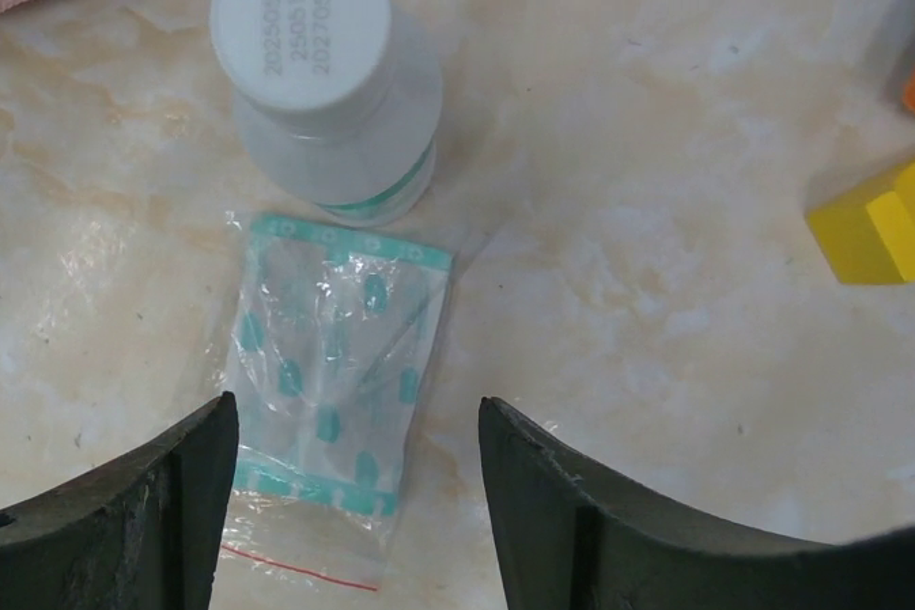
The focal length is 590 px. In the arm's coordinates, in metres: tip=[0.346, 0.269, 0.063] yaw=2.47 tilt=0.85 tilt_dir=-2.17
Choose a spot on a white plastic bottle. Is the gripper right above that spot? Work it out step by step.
White plastic bottle: at (331, 64)
Spot straight below the gripper: (370, 389)
Offset right in the picture ≈ 0.001 m
Offset up in the picture ≈ 0.062 m
Picture right, in the arm's axes = (cos(yaw), sin(yaw)) = (cos(2.47), sin(2.47)) = (-0.783, 0.622)
Picture up, in the arm's axes = (-sin(yaw), cos(yaw)) = (-0.622, -0.783)
Move = offset right × picture right + offset up × picture up = 0.001 × (-0.783, 0.622) + 0.062 × (-0.622, -0.783) = (-0.039, -0.048) m
Goal = tip + move = (0.346, 0.269) + (-0.039, -0.048) = (0.307, 0.221) m
Distance to move = √((-0.039)² + (-0.048)²) = 0.062 m
Lined up (within 0.02 m)? 0.062 ≥ 0.02, so no
